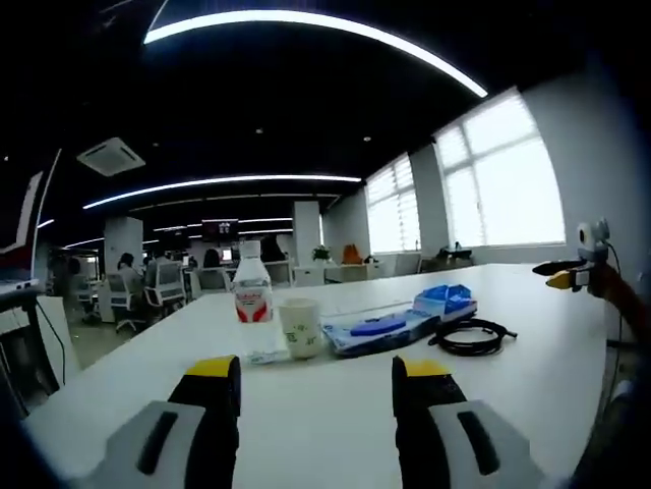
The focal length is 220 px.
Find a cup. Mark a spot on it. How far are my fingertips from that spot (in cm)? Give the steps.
Where the fingertips would meet: at (317, 341), depth ≈ 12.4 cm
Cup: at (299, 313), depth ≈ 30.8 cm
Ahead = object depth − fingertip depth = 30.8 − 12.4 = 18.4 cm
Right of the fingertips ≈ -3.0 cm
Down from the fingertips ≈ 3.0 cm
Total distance = √(ahead² + right² + down²) = √(18.4² + (-3.0)² + 3.0²) = 18.9 cm
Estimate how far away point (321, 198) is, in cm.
573.1
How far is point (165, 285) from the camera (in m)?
2.37
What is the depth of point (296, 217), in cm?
547.7
